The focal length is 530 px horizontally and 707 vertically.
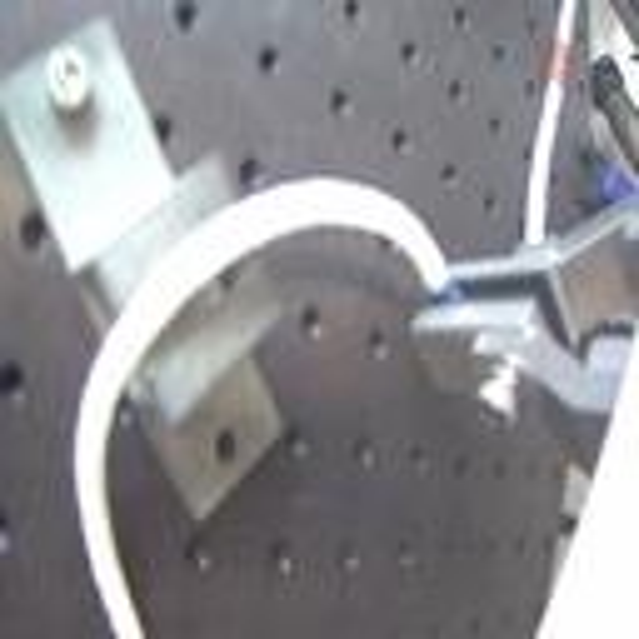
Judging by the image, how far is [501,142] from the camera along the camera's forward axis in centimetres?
19.0

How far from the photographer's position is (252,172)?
0.433ft

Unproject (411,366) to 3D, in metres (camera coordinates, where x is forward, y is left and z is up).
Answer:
(0.161, -0.027, -0.010)

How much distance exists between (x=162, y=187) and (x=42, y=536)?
63 mm

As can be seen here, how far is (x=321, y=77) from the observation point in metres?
0.139

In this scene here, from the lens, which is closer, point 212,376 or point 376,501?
point 212,376

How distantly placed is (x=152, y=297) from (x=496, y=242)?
14.4 centimetres

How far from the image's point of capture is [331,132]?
141 mm

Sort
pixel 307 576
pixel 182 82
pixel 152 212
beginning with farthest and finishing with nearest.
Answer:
pixel 307 576, pixel 182 82, pixel 152 212

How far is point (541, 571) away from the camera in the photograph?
21.6cm

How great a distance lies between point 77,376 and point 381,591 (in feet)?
0.340

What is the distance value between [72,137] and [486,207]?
0.481ft

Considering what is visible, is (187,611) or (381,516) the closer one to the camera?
(187,611)

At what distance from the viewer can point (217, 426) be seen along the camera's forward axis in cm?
11.9

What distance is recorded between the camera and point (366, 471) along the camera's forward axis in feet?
0.495

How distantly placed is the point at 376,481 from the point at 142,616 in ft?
0.243

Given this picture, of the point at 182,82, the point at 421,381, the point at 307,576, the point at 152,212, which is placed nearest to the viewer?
the point at 152,212

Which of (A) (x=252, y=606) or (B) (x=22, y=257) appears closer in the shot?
(B) (x=22, y=257)

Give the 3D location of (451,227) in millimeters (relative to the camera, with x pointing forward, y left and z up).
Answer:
(172, -43, 24)

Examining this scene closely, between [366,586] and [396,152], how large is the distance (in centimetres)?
10.2

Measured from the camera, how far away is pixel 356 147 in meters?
0.147

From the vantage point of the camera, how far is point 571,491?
0.920m

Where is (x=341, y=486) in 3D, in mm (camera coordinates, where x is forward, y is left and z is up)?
(145, -5, -35)
